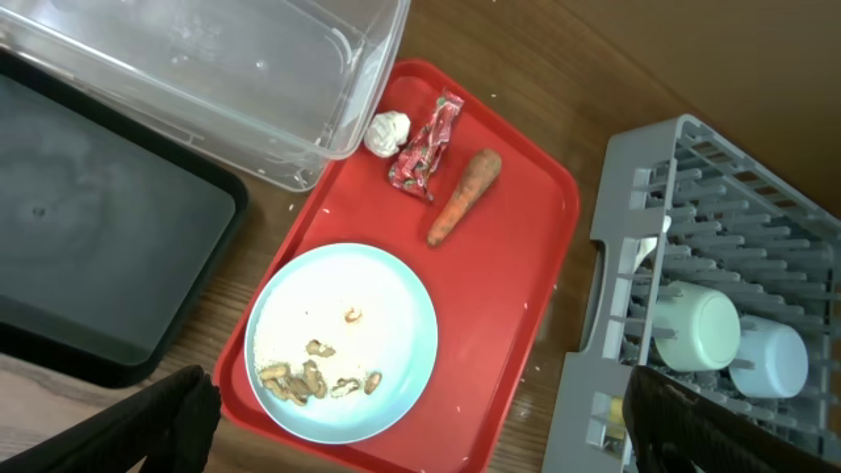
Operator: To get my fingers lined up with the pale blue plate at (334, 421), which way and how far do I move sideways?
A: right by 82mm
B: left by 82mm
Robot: B
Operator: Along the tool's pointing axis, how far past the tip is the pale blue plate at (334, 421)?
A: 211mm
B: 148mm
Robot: A
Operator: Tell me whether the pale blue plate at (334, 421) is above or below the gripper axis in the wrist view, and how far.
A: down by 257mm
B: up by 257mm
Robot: A
